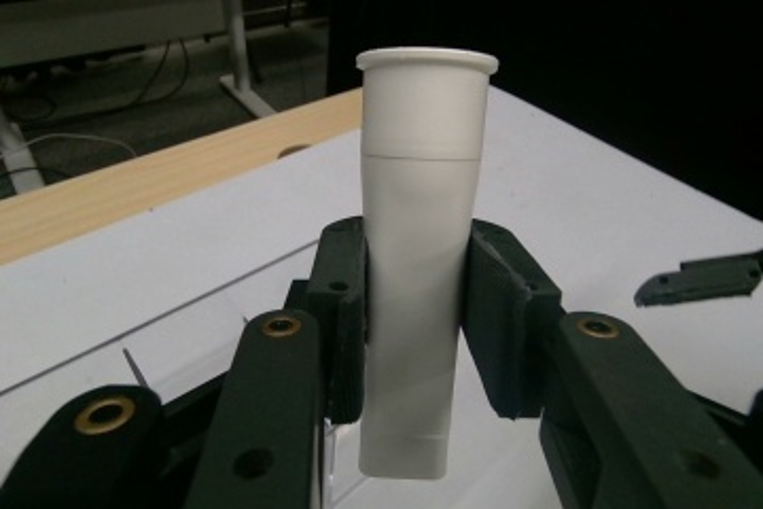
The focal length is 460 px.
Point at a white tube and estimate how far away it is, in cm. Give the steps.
Pixel: (420, 264)
Opposite edges: (427, 47), (427, 478)
Size in pixels = 478 − 47 = 431 px
Physical size ≈ 9.2 cm
Depth = focal length × physical size / size in pixels = 460 × 9.2 / 431 = 9.8 cm
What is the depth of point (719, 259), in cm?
16.7
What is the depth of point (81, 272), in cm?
28.4
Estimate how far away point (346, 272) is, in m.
0.084
